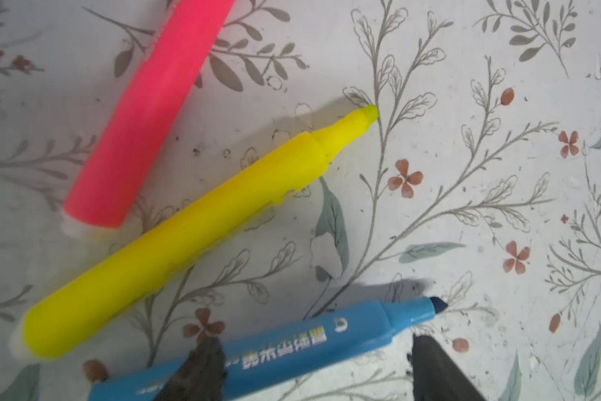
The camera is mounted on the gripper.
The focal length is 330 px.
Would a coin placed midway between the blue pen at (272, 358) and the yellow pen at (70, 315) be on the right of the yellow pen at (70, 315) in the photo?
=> yes
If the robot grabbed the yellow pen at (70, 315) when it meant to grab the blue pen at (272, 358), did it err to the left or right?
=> left
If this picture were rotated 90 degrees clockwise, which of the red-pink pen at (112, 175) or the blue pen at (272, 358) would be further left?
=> the blue pen
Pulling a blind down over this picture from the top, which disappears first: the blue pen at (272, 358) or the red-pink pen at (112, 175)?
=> the red-pink pen
